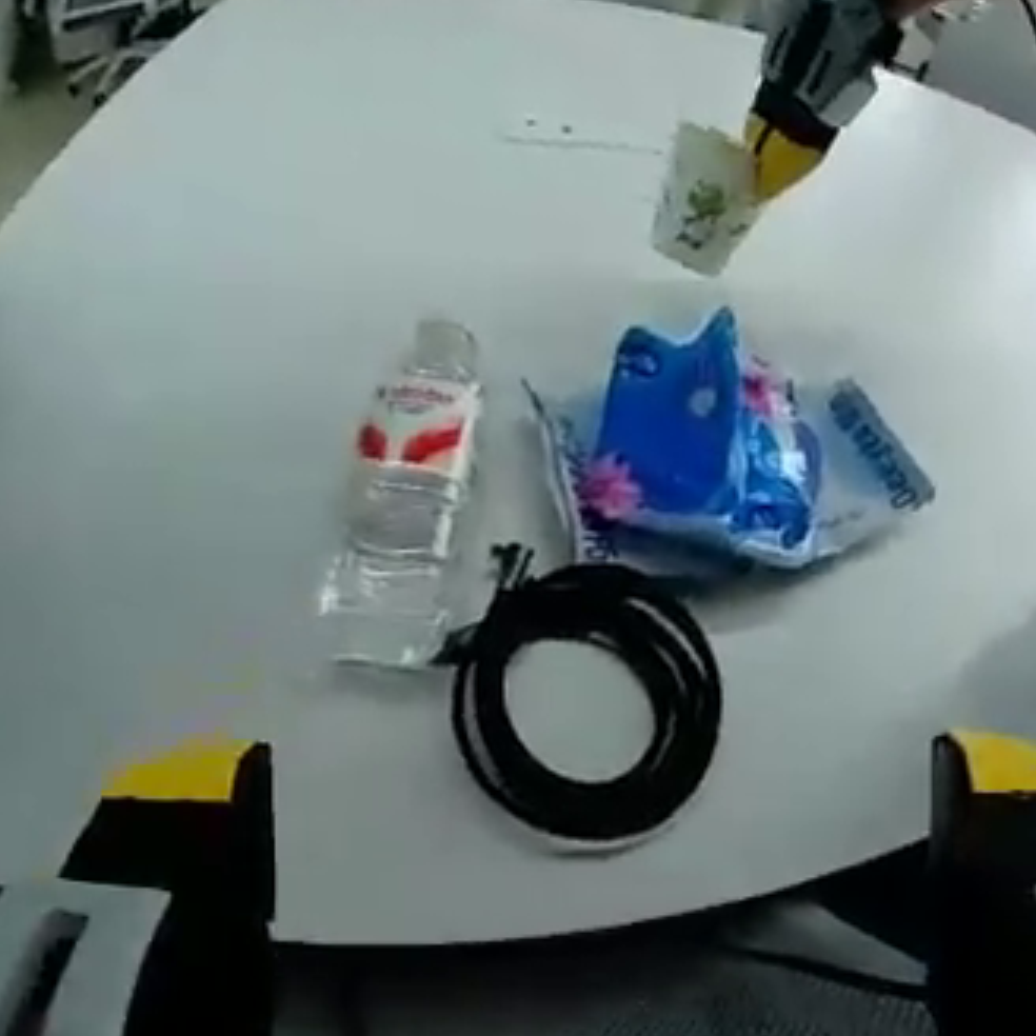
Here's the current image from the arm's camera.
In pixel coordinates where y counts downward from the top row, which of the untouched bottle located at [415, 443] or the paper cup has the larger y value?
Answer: The untouched bottle.
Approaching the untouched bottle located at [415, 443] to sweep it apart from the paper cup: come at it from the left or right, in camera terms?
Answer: Right.
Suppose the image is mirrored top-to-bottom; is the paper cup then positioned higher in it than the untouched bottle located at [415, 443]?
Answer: No.
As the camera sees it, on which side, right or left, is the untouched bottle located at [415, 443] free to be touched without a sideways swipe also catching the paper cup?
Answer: Left.
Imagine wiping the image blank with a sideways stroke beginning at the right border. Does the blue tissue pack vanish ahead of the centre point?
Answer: Yes.
